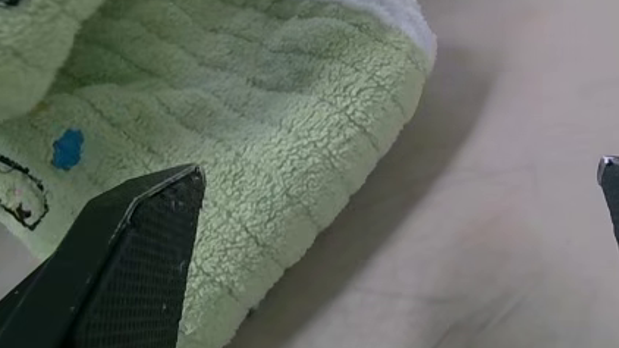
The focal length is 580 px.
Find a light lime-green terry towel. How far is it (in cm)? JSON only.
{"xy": [277, 77], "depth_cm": 15.3}
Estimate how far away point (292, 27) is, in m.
0.16
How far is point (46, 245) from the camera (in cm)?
14.3
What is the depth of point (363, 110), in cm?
14.1
